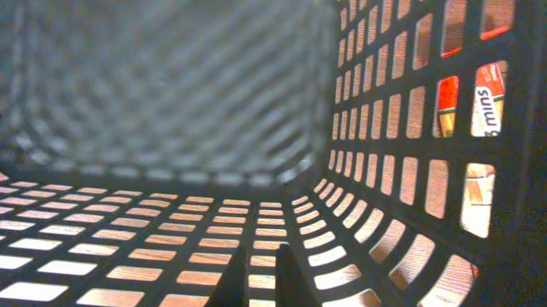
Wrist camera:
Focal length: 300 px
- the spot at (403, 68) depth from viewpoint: 0.166 m
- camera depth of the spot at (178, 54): 0.306 m
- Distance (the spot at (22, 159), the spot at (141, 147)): 0.133 m
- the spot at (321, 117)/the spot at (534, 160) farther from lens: The spot at (321, 117)
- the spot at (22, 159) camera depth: 0.310 m
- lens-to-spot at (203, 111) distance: 0.309 m
